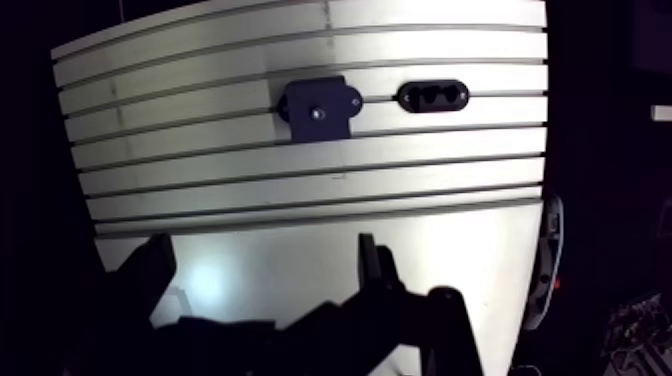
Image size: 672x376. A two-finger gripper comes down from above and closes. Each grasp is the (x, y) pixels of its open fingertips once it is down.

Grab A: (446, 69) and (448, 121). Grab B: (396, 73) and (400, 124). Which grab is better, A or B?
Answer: A

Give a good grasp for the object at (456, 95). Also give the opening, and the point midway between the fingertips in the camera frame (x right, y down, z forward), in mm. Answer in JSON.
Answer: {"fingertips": [[434, 76], [434, 121]], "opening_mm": 65, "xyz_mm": [144, -139, 514]}

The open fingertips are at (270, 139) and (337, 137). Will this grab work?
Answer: No

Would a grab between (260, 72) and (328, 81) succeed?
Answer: No

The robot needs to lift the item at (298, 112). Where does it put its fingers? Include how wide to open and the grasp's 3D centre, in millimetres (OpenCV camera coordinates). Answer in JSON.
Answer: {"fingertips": [[285, 112], [354, 105]], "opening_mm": 90, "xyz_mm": [-16, -115, 486]}

